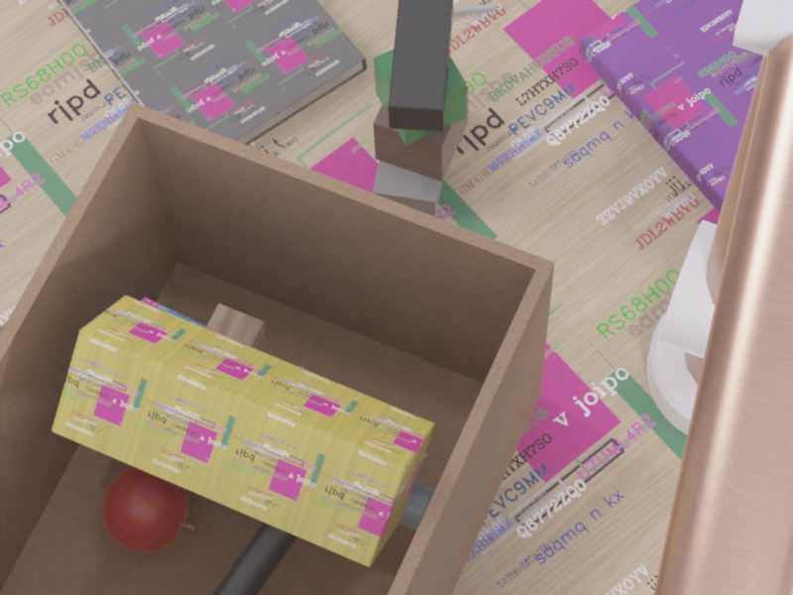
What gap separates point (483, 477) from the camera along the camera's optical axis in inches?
53.19

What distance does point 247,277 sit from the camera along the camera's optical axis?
150.6 cm

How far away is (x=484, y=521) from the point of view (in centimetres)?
145.0

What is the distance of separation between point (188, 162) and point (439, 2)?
21.9cm

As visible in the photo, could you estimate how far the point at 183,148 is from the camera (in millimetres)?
1355

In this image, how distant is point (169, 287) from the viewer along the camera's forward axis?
1.530 m

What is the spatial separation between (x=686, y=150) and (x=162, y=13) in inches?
16.77

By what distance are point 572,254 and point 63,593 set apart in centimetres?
45.0

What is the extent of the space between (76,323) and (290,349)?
0.189 meters

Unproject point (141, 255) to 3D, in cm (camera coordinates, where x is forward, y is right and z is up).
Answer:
(145.3, -18.2, 3.0)

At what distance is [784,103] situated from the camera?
1040 millimetres

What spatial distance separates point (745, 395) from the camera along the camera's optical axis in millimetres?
1016

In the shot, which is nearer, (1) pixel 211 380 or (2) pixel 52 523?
(1) pixel 211 380

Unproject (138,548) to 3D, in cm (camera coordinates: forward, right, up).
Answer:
(140.9, -17.8, -17.3)

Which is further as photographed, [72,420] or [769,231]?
[72,420]

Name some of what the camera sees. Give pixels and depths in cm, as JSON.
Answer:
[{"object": "box", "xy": [242, 428], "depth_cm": 122.1}]

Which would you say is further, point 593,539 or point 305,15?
point 305,15

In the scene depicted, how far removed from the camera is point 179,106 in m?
1.580
